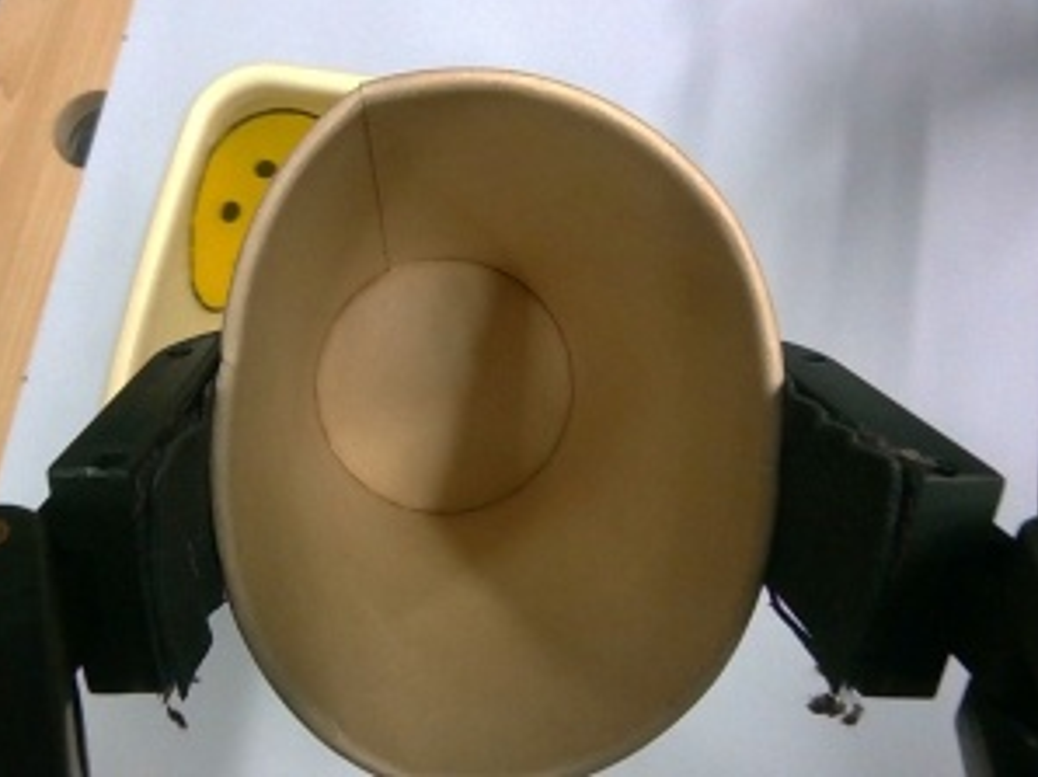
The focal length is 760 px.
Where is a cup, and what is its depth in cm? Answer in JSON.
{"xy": [496, 412], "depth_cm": 15.7}
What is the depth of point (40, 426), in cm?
39.2
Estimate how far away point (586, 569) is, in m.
0.10
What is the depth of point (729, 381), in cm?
8.8
